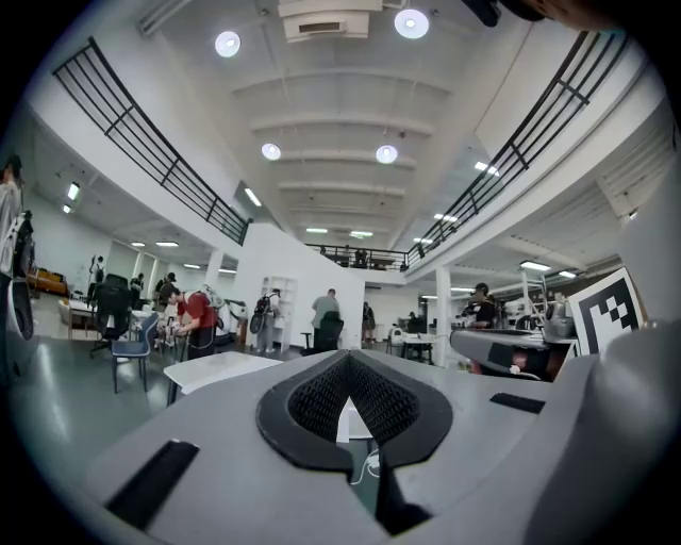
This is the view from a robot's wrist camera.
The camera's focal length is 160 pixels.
[request] How far away from the viewer does the surface at (284, 244) sit in feet? Format: JSON
[reply] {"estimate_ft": 14.0}
[request] Quick one: depth of the surface at (298, 223) in feet? Format: JSON
[reply] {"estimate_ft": 26.3}
[request] Does the surface at (234, 306) lie beyond 7 feet of the camera? Format: JSON
[reply] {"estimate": true}
[request] What's the depth of the surface at (311, 341) in this frame in feet? Format: JSON
[reply] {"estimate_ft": 12.2}
[request] depth from camera for the surface at (267, 344)
In feet, please. Format: JSON
[reply] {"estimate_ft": 10.1}
[request] Pick the nearer of the surface at (379, 308) and the surface at (321, 160). Format: JSON
[reply] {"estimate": "surface at (321, 160)"}
